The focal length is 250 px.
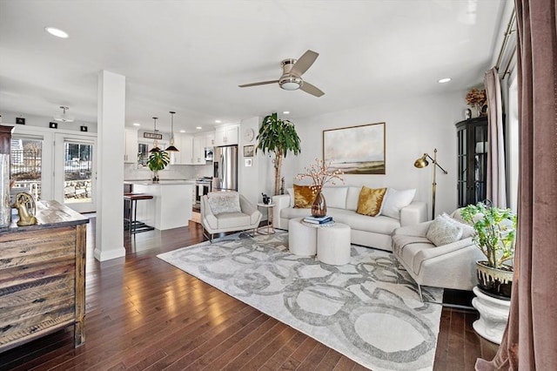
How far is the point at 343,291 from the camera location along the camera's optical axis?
8.01ft

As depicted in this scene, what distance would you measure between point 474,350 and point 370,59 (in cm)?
285

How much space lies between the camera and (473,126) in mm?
3334

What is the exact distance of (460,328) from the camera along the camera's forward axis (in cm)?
189

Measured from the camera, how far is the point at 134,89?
3.93 meters

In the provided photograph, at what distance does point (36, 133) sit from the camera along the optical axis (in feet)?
19.6

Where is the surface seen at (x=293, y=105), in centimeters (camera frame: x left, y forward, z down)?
(-30, 489, -157)

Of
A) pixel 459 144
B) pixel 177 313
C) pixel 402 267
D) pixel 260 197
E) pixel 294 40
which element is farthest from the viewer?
pixel 260 197

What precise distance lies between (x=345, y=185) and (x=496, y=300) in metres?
3.58

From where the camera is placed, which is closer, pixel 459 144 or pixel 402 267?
pixel 402 267

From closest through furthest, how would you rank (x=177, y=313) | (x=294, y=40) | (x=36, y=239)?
(x=36, y=239), (x=177, y=313), (x=294, y=40)

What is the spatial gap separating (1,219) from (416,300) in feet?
10.3

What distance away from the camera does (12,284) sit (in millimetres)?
1442

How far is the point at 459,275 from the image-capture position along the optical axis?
209 cm

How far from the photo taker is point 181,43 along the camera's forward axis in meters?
2.56

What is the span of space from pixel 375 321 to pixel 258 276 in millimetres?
1288

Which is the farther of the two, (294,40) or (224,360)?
(294,40)

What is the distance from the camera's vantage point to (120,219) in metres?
3.41

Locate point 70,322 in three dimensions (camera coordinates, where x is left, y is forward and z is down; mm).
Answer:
(1395, 1664, 921)

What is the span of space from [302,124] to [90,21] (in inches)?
174

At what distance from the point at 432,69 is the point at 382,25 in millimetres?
1378

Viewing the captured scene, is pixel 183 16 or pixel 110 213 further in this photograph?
pixel 110 213

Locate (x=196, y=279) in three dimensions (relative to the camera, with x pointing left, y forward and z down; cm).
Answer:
(91, 274, 103)
